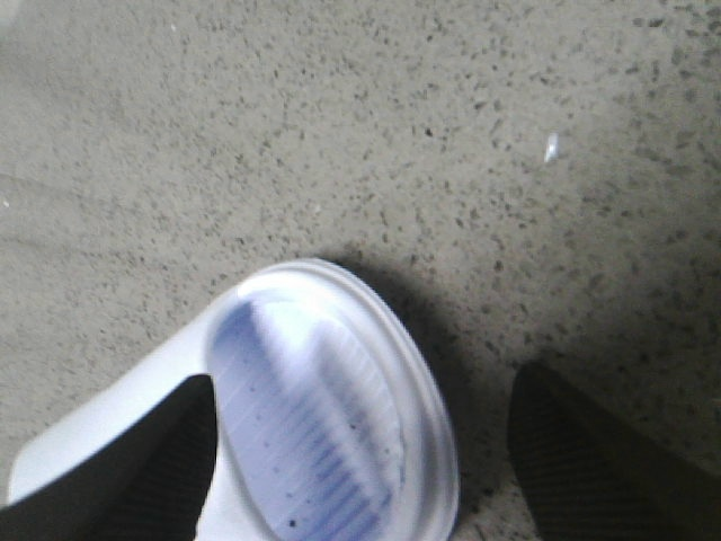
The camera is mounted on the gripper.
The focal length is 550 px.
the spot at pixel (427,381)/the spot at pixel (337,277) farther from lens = the spot at pixel (337,277)
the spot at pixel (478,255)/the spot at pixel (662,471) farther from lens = the spot at pixel (478,255)
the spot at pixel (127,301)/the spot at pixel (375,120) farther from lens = the spot at pixel (127,301)
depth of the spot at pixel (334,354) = 14.9 centimeters
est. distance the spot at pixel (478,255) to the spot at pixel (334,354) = 4.7 centimeters
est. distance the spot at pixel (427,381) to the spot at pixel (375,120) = 9.3 centimeters
